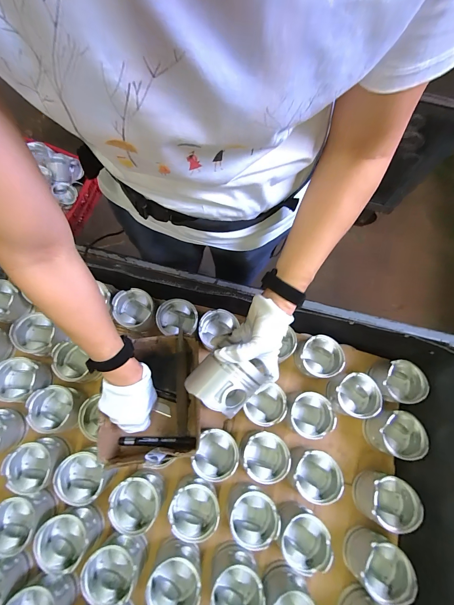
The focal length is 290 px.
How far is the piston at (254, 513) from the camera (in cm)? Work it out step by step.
Opposite edges: (253, 485), (253, 551)
Actual size ≈ 13.3 cm
Apparent size = 551 - 485 = 66 px
Distance from the camera = focal length × actual size / apparent size = 290 × 13.3 / 66 = 58.4 cm
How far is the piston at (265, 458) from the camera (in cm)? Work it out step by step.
Opposite edges: (265, 431), (265, 485)
Actual size ≈ 11.6 cm
Apparent size = 485 - 431 = 54 px
Distance from the camera = focal length × actual size / apparent size = 290 × 11.6 / 54 = 62.3 cm
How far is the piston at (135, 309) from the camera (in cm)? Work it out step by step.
Opposite edges: (111, 308), (154, 308)
Actual size ≈ 10.2 cm
Apparent size = 154 - 111 = 43 px
Distance from the camera = focal length × actual size / apparent size = 290 × 10.2 / 43 = 68.8 cm
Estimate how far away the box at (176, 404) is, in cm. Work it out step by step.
Opposite edges: (143, 338), (143, 463)
Actual size ≈ 24.2 cm
Apparent size = 463 - 338 = 125 px
Distance from the camera = focal length × actual size / apparent size = 290 × 24.2 / 125 = 56.1 cm
